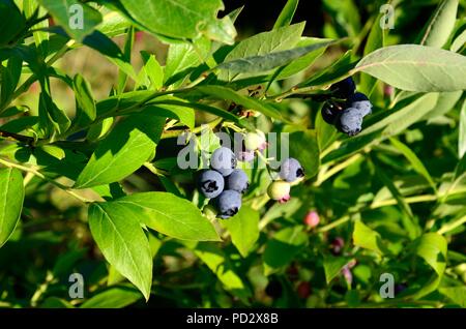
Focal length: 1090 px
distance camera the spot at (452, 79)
About 527 mm.

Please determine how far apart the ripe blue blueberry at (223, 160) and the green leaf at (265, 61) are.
About 81 mm.

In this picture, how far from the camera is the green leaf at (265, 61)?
About 484 mm.

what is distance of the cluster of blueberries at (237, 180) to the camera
About 558 mm.

